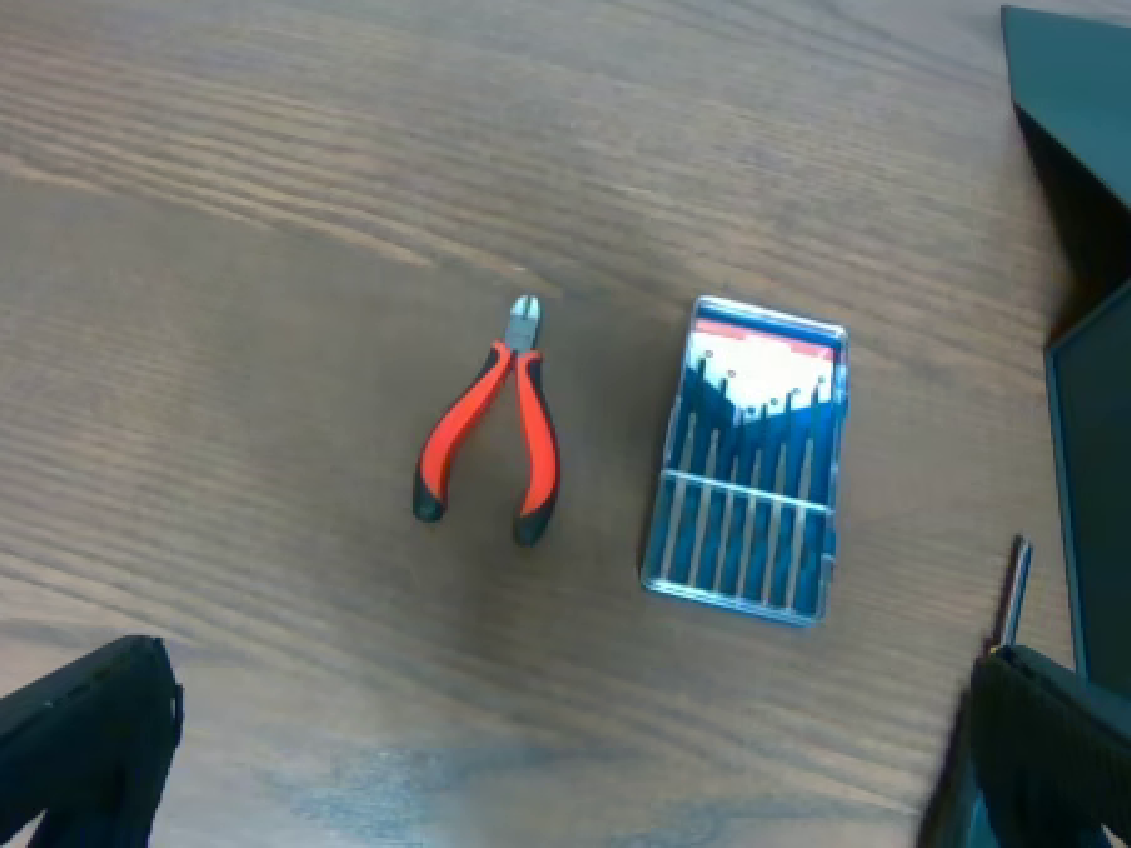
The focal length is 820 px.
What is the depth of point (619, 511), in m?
0.329
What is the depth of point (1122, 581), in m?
0.296
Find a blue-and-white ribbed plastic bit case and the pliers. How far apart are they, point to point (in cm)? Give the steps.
Blue-and-white ribbed plastic bit case: at (751, 459), depth ≈ 33.4 cm
Pliers: at (539, 426), depth ≈ 33.4 cm
Offset in the image plane ≈ 8.8 cm
Depth offset = 33.4 - 33.4 = 0.0 cm
Distance = sqrt(offset in the image plane^2 + depth offset^2) = sqrt(8.8^2 + 0.0^2) = 8.8 cm
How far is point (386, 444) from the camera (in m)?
0.334
